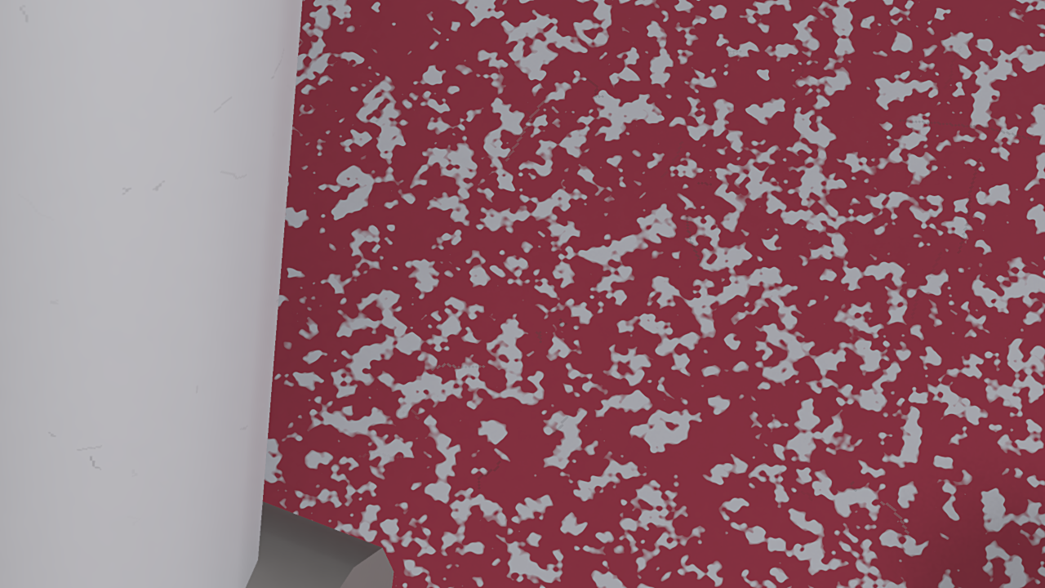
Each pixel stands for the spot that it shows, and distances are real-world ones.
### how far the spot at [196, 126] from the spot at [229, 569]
roughly 12.4 cm

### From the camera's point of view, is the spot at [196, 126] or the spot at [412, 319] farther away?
the spot at [412, 319]

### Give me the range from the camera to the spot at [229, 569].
roughly 72.5 cm

